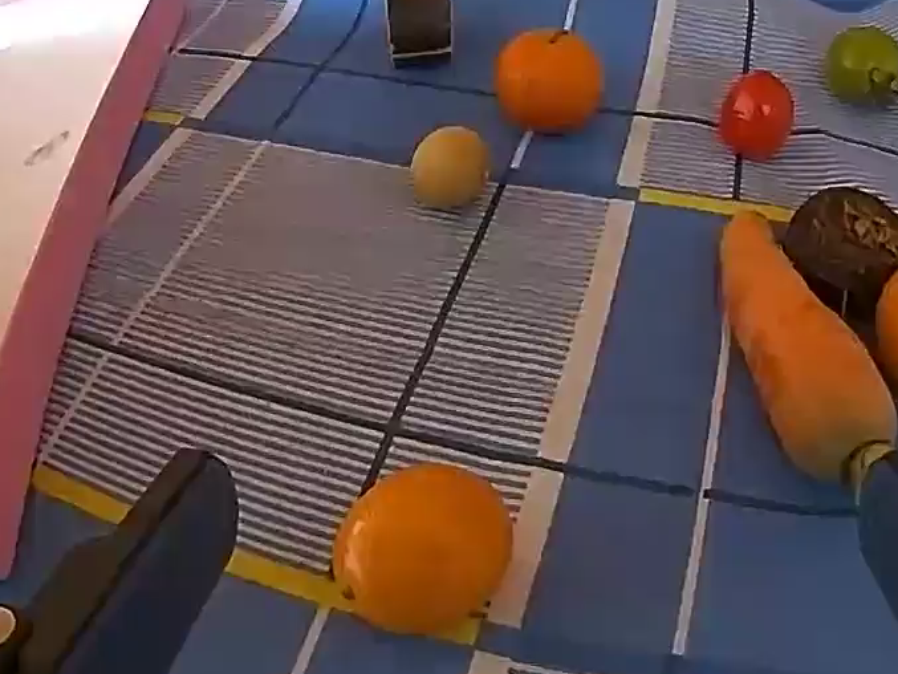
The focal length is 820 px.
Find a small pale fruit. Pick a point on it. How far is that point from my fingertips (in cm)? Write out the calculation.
Where the fingertips would meet: at (550, 443), depth ≈ 12.9 cm
Small pale fruit: at (447, 170), depth ≈ 25.2 cm
Forward = object depth - fingertip depth = 25.2 - 12.9 = 12.3 cm
Right of the fingertips ≈ -3.1 cm
Down from the fingertips ≈ -5.1 cm
Straight-line distance = √(forward² + right² + down²) = √(12.3² + (-3.1)² + (-5.1)²) = 13.7 cm
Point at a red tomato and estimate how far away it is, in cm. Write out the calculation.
Pixel: (758, 110)
Edges: (737, 154), (777, 76)
Size in the image = √((777 - 737)² + (154 - 76)²) = 88 px
True size ≈ 3.0 cm
Depth = focal length · true size / size in the image = 820 · 3.0 / 88 = 28.0 cm
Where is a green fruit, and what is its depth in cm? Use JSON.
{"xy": [861, 56], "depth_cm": 29.1}
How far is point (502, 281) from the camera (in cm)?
23.8
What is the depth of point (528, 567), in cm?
17.0
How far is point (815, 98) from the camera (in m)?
0.31
